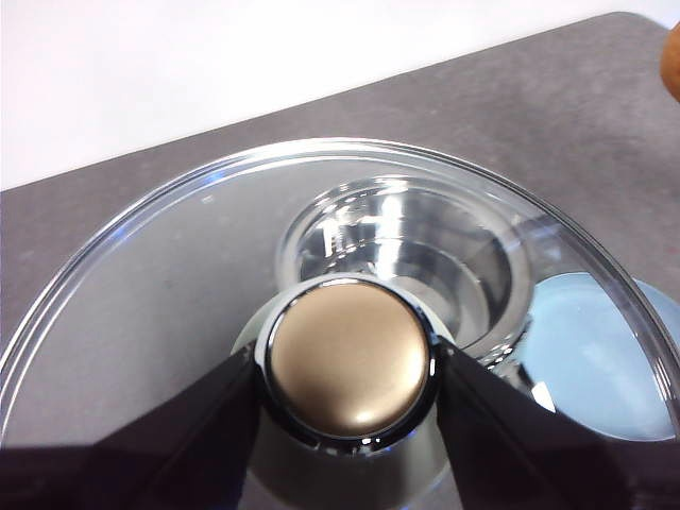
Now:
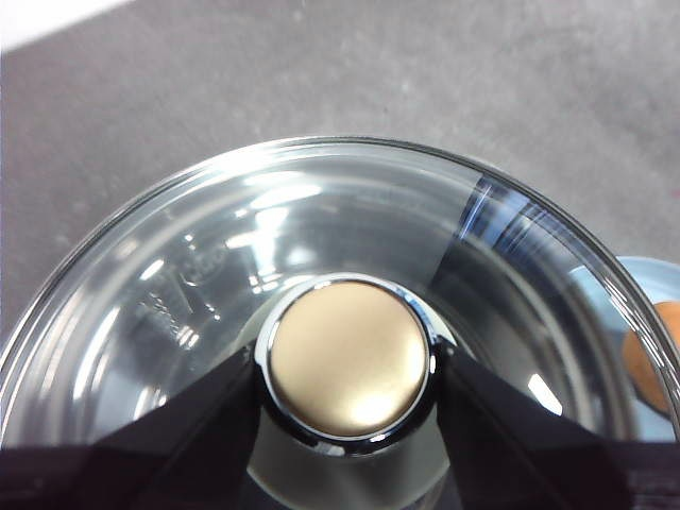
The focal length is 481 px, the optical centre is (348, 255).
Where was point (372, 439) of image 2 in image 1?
moved
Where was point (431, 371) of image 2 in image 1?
moved
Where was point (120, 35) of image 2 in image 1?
[327, 112]
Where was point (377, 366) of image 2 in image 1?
moved
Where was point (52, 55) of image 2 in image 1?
[288, 119]
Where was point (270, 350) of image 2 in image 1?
moved
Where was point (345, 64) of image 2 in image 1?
[456, 142]
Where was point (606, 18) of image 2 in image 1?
[656, 134]
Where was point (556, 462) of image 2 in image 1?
on the gripper
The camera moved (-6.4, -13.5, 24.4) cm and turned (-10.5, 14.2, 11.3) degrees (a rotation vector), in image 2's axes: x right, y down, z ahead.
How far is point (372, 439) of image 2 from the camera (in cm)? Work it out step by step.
In image 1: it moved, so can't triangulate
Depth by eye ≈ 10.2 cm
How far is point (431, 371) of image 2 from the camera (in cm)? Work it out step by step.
In image 1: it moved, so can't triangulate
Depth by eye ≈ 11.2 cm
